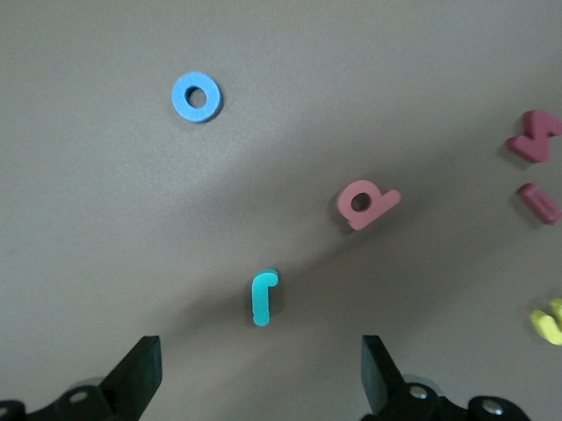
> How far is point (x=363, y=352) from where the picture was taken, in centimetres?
The depth is 14.4 cm.
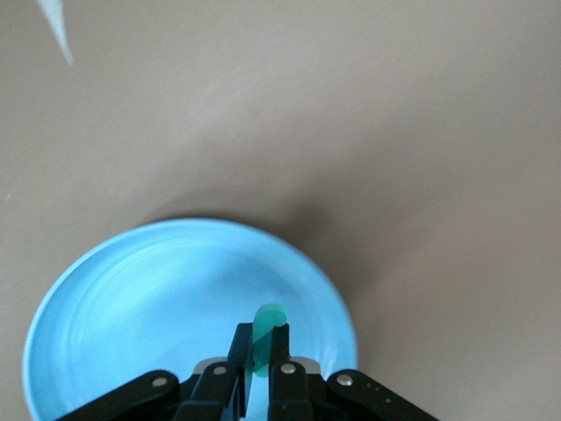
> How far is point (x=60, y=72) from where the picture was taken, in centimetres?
The depth is 19.1 cm.
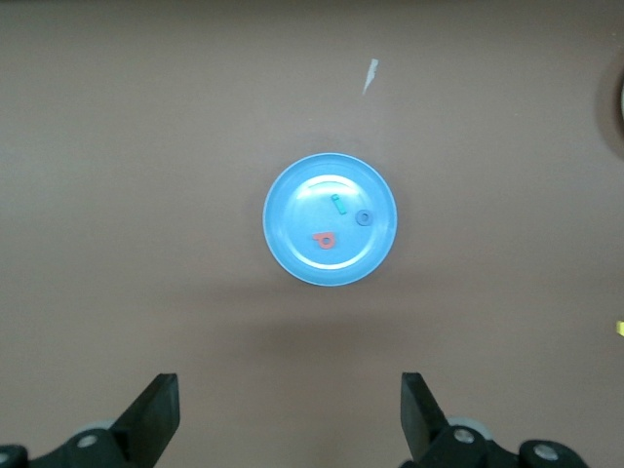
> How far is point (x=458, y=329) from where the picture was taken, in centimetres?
The depth is 59.5 cm.
